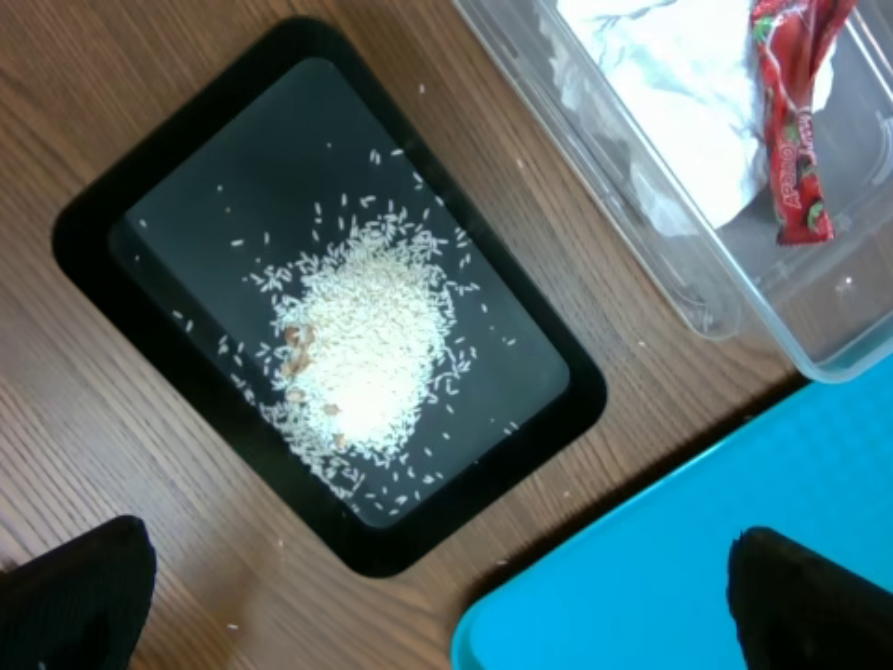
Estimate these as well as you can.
The horizontal offset in the image from the tool tip to the black tray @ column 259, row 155 is 10.6 centimeters to the left.
Looking through the camera, the black tray is about 34.2 centimeters away.
Judging by the wrist camera, the tool tip reaches alignment with the black tray by moving up.
